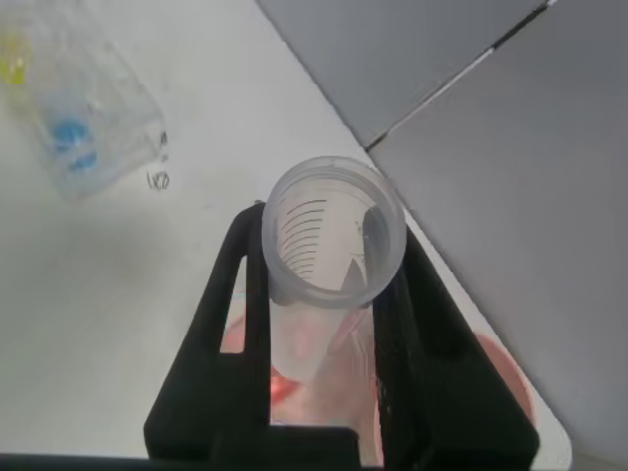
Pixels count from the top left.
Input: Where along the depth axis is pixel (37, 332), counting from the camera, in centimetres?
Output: I'd estimate 29.3 centimetres.
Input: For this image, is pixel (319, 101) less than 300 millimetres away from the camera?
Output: nope
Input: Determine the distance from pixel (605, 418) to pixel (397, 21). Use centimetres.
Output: I get 40.0 centimetres.
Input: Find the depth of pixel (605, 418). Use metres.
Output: It's roughly 0.410 metres from the lens.
